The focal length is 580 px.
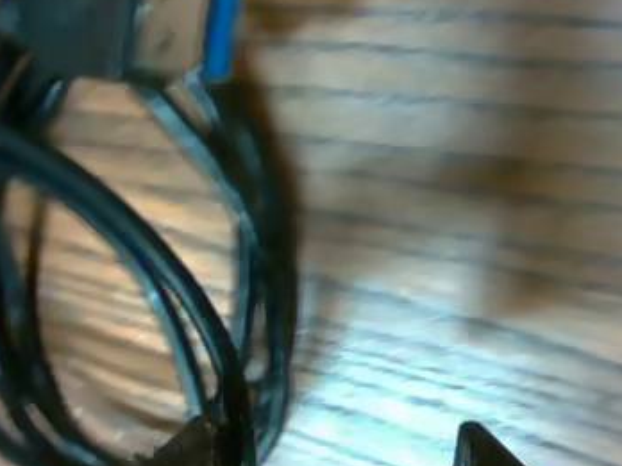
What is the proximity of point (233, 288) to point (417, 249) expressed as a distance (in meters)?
0.04

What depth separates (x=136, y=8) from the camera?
0.259 feet

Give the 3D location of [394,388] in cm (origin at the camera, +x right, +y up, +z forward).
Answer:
(1.8, -3.3, 12.1)

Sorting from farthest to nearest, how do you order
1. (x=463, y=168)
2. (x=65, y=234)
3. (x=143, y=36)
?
1. (x=65, y=234)
2. (x=463, y=168)
3. (x=143, y=36)

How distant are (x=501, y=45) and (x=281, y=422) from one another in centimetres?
9.2

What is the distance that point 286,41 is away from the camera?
102 mm

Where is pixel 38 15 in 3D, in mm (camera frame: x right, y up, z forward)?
(-41, 33, 89)

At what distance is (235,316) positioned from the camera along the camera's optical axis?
12.4 cm

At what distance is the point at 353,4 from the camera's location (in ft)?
0.32

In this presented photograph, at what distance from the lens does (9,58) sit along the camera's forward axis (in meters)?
0.12

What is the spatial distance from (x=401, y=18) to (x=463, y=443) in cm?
6.8

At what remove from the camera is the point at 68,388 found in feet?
0.50

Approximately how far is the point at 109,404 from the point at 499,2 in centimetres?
12.8

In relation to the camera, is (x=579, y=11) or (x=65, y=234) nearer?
(x=579, y=11)

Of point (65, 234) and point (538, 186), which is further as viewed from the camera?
point (65, 234)

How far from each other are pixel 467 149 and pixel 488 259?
21 mm

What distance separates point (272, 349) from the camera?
12.2 centimetres

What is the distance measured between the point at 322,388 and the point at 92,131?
0.07 m

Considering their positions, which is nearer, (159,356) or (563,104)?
(563,104)

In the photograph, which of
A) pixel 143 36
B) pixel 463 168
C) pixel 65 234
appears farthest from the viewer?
pixel 65 234

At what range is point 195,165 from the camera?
11.7 centimetres

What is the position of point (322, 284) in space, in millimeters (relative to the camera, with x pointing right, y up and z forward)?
(3, -11, 118)

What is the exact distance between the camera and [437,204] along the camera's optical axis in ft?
0.34
